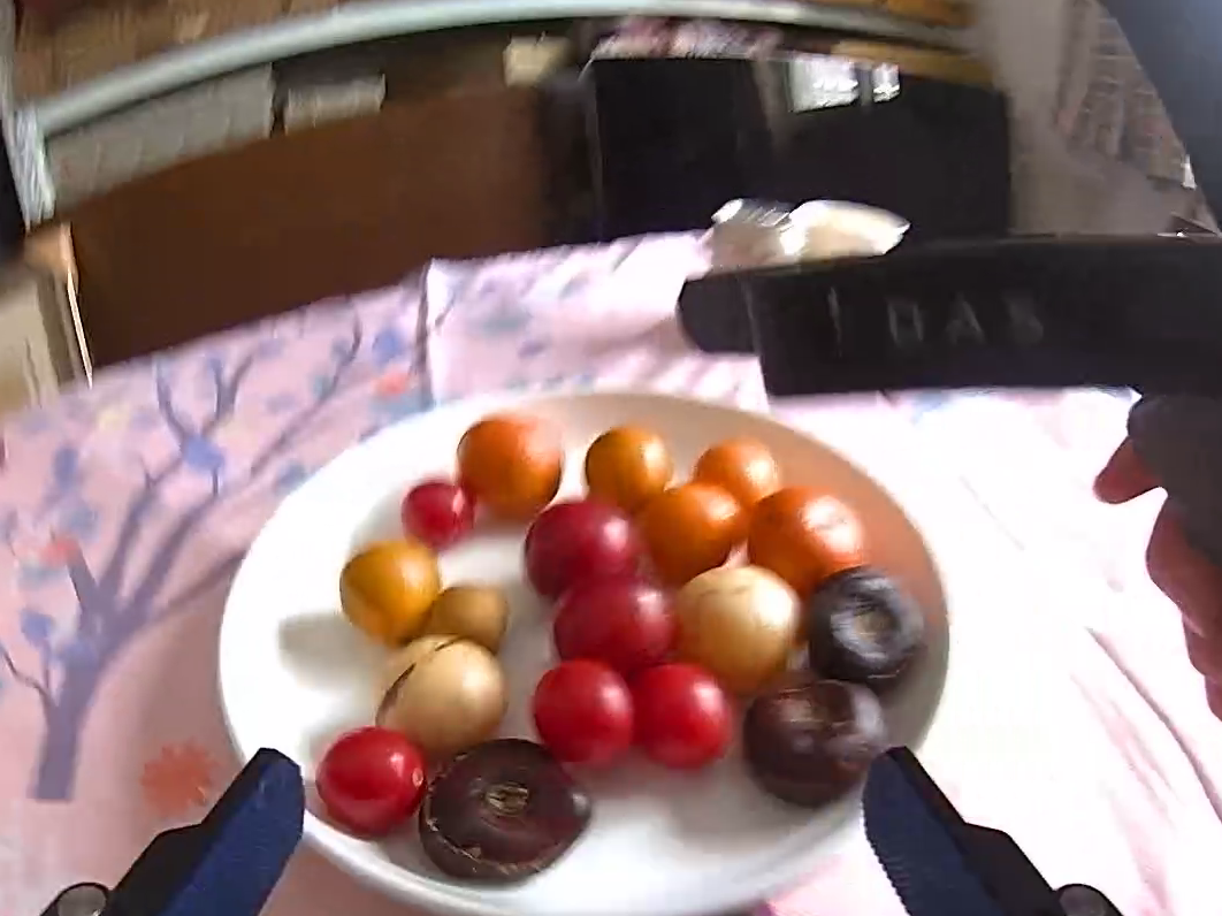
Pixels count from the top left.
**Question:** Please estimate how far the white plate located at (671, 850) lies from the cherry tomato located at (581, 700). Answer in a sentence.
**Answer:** distance from the white plate located at (671, 850) to the cherry tomato located at (581, 700) is roughly 0.050 m

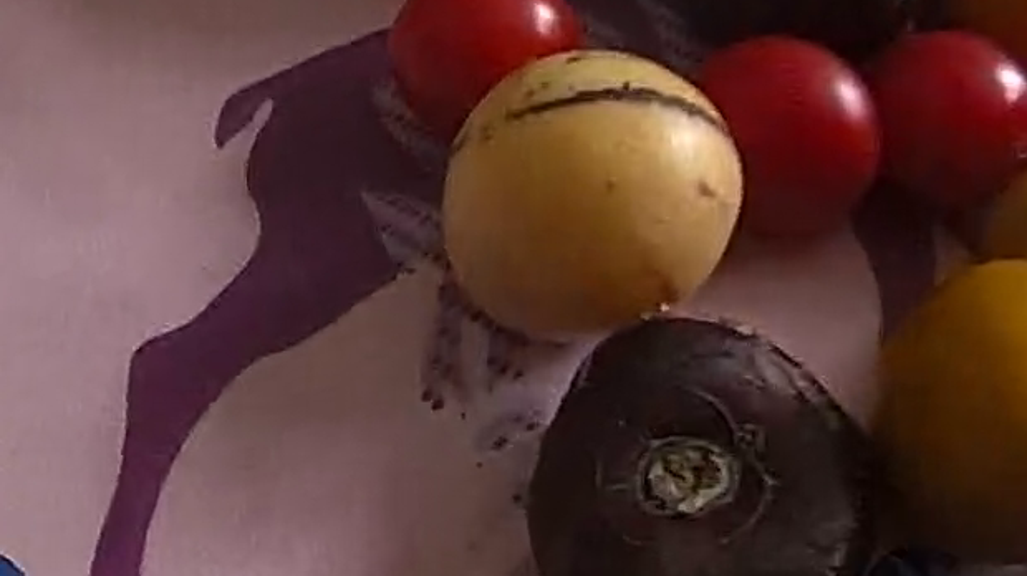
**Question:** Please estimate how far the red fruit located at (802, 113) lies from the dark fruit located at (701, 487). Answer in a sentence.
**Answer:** distance from the red fruit located at (802, 113) to the dark fruit located at (701, 487) is roughly 0.058 m

